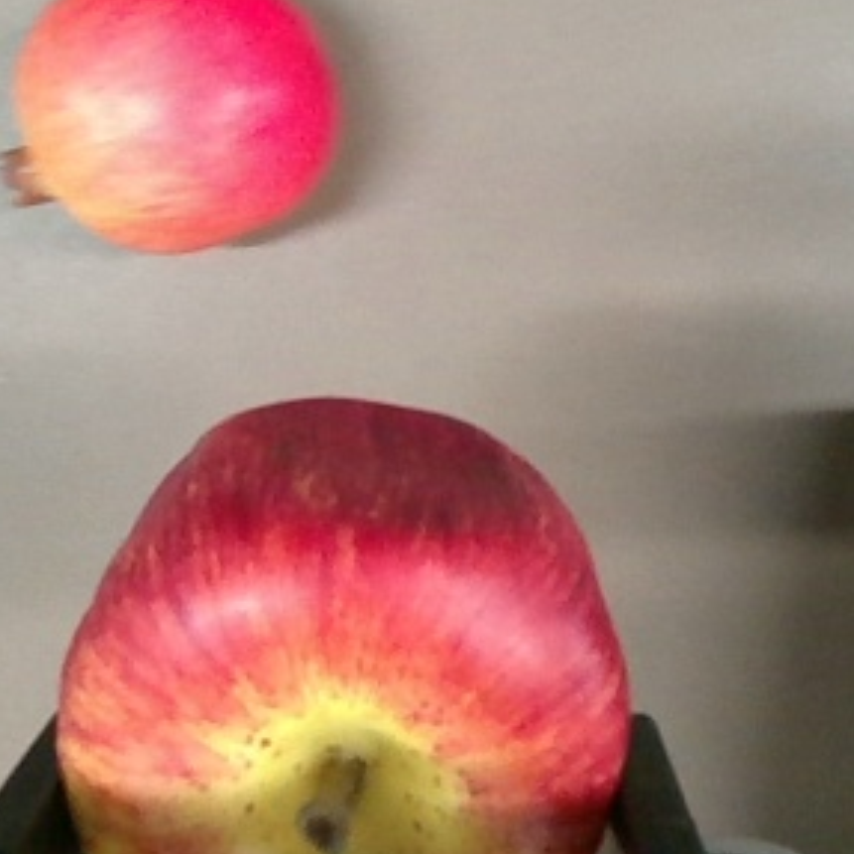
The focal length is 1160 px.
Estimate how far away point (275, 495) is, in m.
0.131
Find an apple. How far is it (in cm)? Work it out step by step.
Position in the image: (343, 709)
Opposite edges: (67, 659), (622, 751)
Size in the image = sqrt((622 - 67)^2 + (751 - 659)^2) = 563 px
Physical size: about 6.6 cm
Distance = focal length * physical size / size in the image = 1160 * 6.6 / 563 = 13.6 cm
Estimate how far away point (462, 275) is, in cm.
33.8
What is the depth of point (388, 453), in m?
0.140
